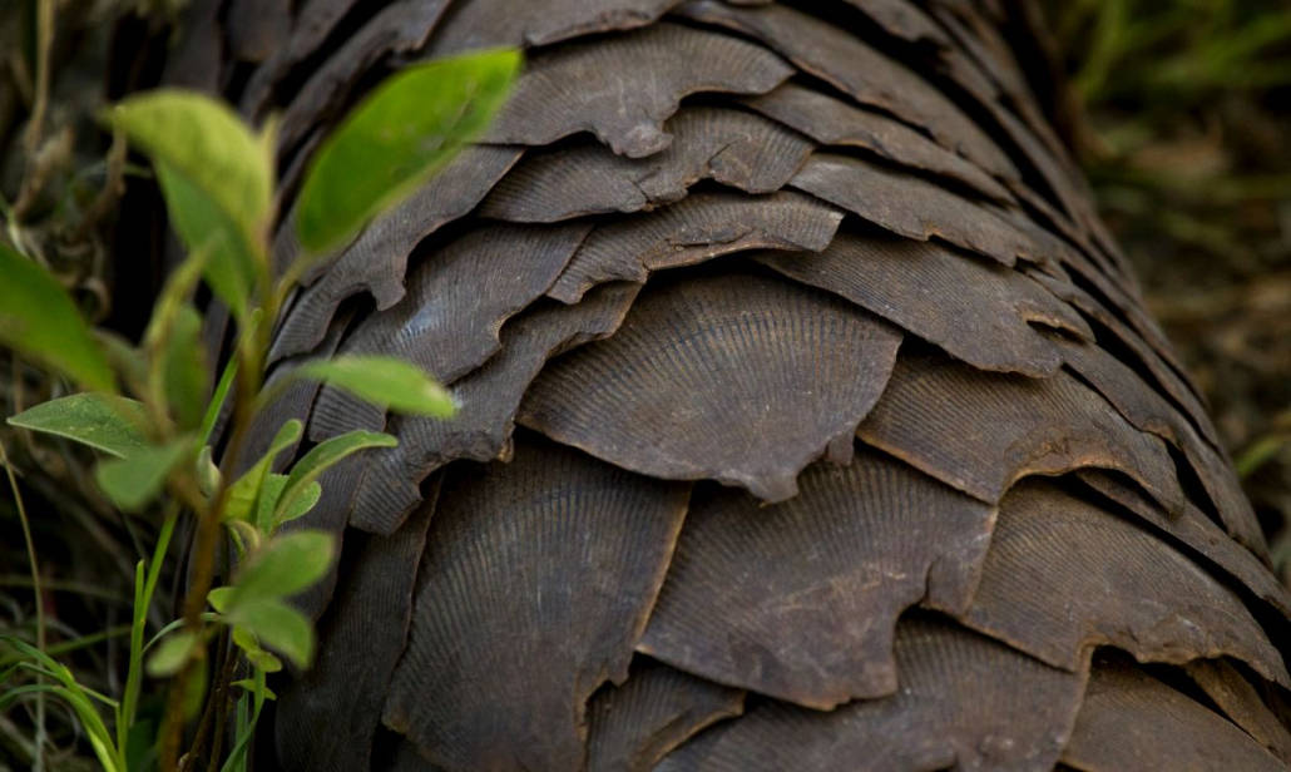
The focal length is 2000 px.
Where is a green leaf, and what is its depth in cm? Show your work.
Location: (399, 142)
Edge pixels: (298, 229), (513, 49)
Apparent size = √((513 - 298)² + (229 - 49)²) = 280 px
Physical size ≈ 3.8 cm
Distance from the camera = focal length · physical size / apparent size = 2000 · 3.8 / 280 = 27.1 cm
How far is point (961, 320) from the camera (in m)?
0.347
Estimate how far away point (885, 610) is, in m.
0.309
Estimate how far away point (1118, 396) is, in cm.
36.1
